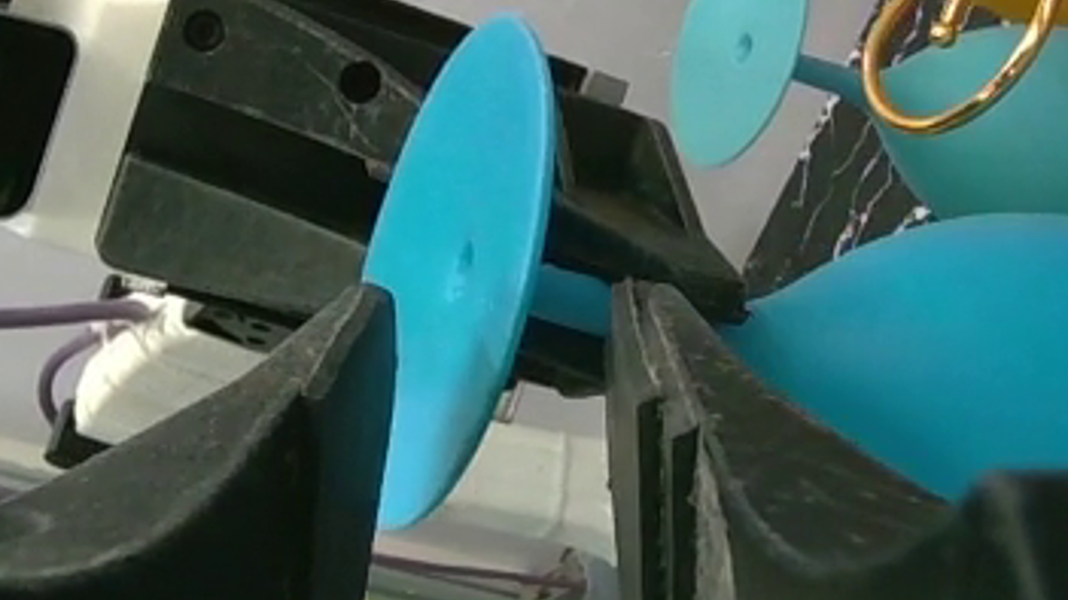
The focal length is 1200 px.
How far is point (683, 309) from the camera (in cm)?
12.5
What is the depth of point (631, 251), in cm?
19.0
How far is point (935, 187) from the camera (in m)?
0.384
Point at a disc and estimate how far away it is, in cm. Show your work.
Pixel: (464, 214)
Endpoints: (394, 527), (505, 18)
Span in the image = sqrt((505 - 394)^2 + (527 - 18)^2) = 521 px
True span: about 7.6 cm
Depth = focal length * true span / span in the image = 1200 * 7.6 / 521 = 17.5 cm
